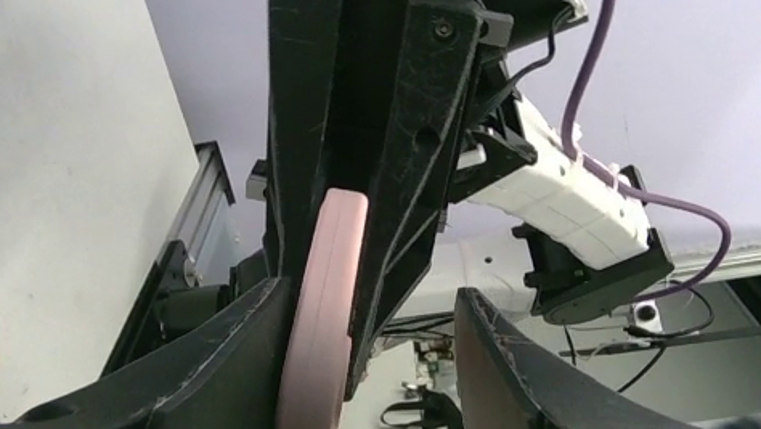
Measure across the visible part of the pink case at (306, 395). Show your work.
Real size ≈ 1.3 cm
Edges: (280, 391), (341, 401)
Apparent size = √((341 − 280)² + (401 − 391)²) = 62 px
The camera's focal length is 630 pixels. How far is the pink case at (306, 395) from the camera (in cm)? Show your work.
Depth = focal length × real size / apparent size = 630 × 1.3 / 62 = 13.2 cm
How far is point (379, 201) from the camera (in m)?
0.191
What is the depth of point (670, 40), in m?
0.792
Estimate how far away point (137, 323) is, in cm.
53.4
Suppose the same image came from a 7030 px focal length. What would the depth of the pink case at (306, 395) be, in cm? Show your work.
Depth = focal length × real size / apparent size = 7030 × 1.3 / 62 = 147.4 cm
